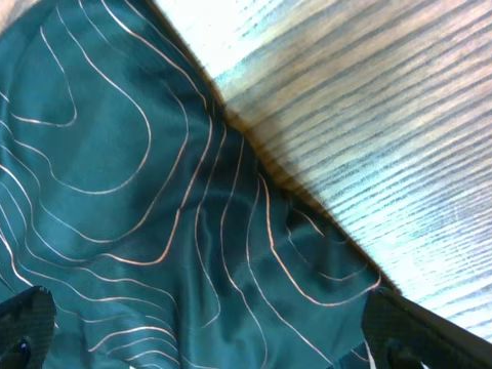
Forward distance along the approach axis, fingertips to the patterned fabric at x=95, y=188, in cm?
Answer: ~7.3 cm
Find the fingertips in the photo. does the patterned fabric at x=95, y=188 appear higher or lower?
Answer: Higher
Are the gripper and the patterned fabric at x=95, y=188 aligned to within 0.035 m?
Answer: No
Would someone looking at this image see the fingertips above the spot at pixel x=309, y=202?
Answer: No
